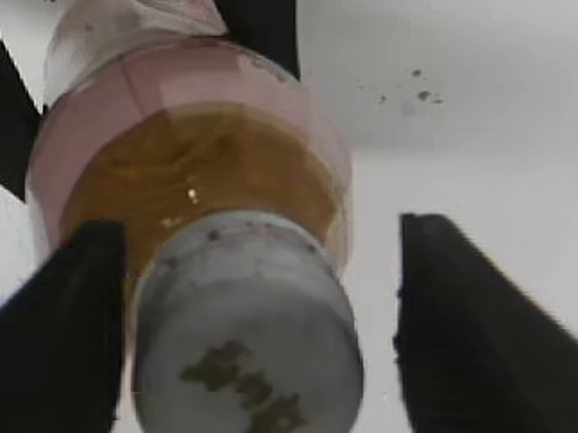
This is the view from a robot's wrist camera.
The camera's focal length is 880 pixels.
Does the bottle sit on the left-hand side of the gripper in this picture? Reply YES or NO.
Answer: YES
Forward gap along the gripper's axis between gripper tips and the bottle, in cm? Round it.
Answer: 3
